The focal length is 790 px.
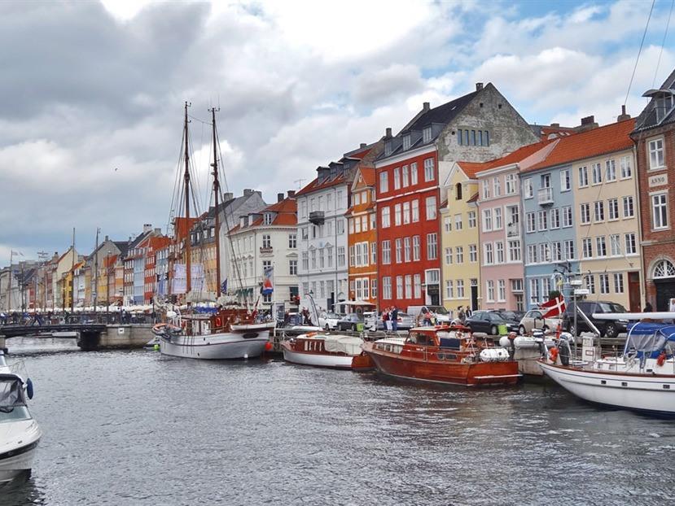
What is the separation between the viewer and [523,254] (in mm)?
59781

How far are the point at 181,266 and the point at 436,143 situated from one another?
999 inches

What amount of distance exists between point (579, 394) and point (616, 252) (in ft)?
82.0

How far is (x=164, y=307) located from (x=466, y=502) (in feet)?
201

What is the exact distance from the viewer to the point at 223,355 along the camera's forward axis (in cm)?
5909

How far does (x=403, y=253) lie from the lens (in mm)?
74335

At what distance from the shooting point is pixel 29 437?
1955cm

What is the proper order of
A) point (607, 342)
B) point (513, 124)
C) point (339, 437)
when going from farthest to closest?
1. point (513, 124)
2. point (607, 342)
3. point (339, 437)

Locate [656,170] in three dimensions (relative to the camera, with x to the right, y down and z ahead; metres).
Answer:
(20.03, -5.19, 49.15)

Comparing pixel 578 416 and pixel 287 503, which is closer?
pixel 287 503

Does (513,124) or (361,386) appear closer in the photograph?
(361,386)

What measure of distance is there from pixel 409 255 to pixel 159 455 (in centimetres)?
5150

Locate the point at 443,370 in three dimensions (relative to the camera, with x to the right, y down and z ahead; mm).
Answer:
(4962, 5516, 36780)

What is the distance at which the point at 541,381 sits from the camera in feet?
118

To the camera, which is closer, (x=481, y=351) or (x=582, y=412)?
(x=582, y=412)

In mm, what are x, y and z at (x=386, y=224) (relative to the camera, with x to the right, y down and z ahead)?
(4810, -2766, 77282)

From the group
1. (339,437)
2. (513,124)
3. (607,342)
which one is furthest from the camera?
(513,124)

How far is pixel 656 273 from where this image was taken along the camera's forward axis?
48.8m

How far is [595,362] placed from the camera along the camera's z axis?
95.1 feet

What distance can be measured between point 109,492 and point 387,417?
38.3 ft

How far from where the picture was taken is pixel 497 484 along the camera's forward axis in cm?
1876

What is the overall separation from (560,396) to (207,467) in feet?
52.3

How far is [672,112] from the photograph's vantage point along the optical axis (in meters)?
48.7
